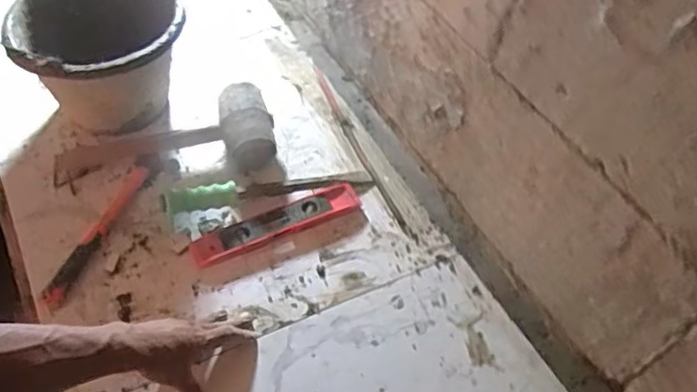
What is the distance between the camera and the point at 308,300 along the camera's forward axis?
74.3cm

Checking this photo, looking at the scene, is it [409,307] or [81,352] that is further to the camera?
[409,307]

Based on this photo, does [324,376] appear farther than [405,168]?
No

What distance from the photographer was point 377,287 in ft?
2.50

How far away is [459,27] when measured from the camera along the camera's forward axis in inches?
28.32

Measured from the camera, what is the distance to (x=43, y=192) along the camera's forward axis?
800 millimetres

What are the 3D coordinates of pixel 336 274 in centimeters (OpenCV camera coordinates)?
(-1.7, 9.6, 76.9)

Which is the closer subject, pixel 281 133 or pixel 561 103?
pixel 561 103

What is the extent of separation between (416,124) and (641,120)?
344 mm

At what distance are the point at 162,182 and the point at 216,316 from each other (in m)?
0.22

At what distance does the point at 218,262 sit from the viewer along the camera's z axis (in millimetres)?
752

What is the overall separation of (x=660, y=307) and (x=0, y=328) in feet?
1.85

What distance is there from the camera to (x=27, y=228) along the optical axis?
0.77 m

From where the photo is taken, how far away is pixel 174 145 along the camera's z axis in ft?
2.75

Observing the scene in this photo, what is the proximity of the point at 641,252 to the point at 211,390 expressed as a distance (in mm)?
440

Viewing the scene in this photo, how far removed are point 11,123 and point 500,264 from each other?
92.0 cm

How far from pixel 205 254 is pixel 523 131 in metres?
0.38

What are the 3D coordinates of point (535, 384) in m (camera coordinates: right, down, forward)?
(0.198, 0.206, 0.703)

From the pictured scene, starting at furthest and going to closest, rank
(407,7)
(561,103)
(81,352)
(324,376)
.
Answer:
(407,7)
(324,376)
(561,103)
(81,352)

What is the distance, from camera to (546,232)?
70.4cm

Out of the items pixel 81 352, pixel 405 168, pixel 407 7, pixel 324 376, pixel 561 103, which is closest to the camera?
pixel 81 352

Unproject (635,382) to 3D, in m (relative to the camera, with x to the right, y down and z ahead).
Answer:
(0.274, 0.183, 0.650)

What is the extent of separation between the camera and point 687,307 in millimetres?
573
